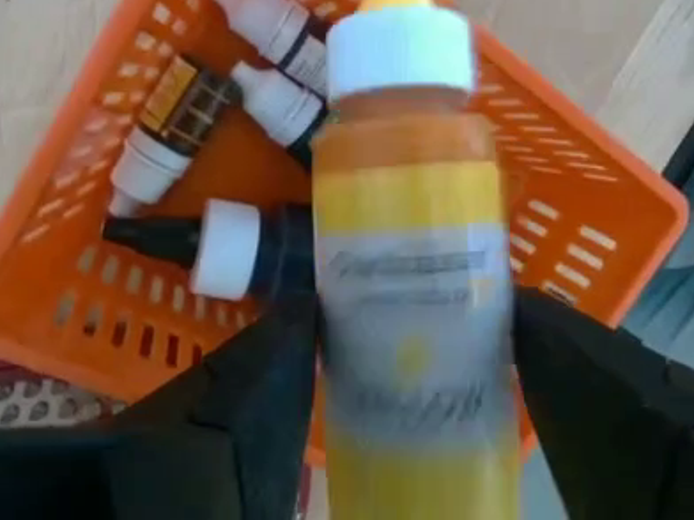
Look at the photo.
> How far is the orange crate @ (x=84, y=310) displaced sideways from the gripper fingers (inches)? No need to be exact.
left 3
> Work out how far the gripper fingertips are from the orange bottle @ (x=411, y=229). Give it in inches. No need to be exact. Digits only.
1
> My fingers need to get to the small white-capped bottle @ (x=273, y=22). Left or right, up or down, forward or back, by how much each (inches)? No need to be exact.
left 1, up 2, forward 2
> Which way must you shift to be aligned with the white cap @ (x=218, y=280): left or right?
left
